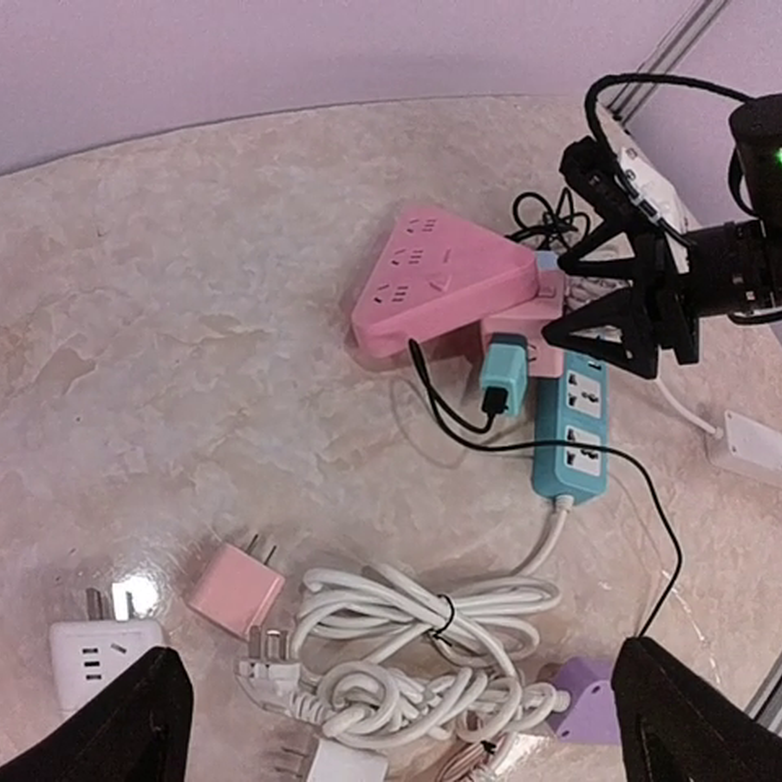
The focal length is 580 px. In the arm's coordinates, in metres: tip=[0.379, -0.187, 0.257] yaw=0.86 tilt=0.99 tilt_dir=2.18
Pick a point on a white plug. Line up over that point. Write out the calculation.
White plug: at (92, 650)
Going straight down, the gripper lands at: (261, 672)
Offset right in the picture: about -0.084 m
Offset up in the picture: about 0.002 m
Picture right, in the arm's axes = (cos(yaw), sin(yaw)) = (cos(0.86), sin(0.86)) = (0.652, 0.758)
Picture up, in the arm's axes = (-sin(yaw), cos(yaw)) = (-0.758, 0.652)
Move = offset right * picture right + offset up * picture up = -0.084 * (0.652, 0.758) + 0.002 * (-0.758, 0.652) = (-0.056, -0.062) m
Target = tip + move = (0.379, -0.187) + (-0.056, -0.062) = (0.323, -0.249) m
Distance to move = sqrt((-0.056)^2 + (-0.062)^2) = 0.084 m
Lined up before moving (within 0.02 m)? 0.084 >= 0.02, so no
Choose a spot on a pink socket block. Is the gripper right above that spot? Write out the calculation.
Pink socket block: at (447, 272)
Going straight down, the gripper lands at: (261, 672)
Offset right in the picture: about 0.106 m
Offset up in the picture: about 0.254 m
Picture right, in the arm's axes = (cos(yaw), sin(yaw)) = (cos(0.86), sin(0.86)) = (0.652, 0.758)
Picture up, in the arm's axes = (-sin(yaw), cos(yaw)) = (-0.758, 0.652)
Move = offset right * picture right + offset up * picture up = 0.106 * (0.652, 0.758) + 0.254 * (-0.758, 0.652) = (-0.123, 0.246) m
Target = tip + move = (0.379, -0.187) + (-0.123, 0.246) = (0.256, 0.059) m
Distance to move = sqrt((-0.123)^2 + 0.246^2) = 0.275 m
Lined up (within 0.02 m)? 0.275 >= 0.02, so no
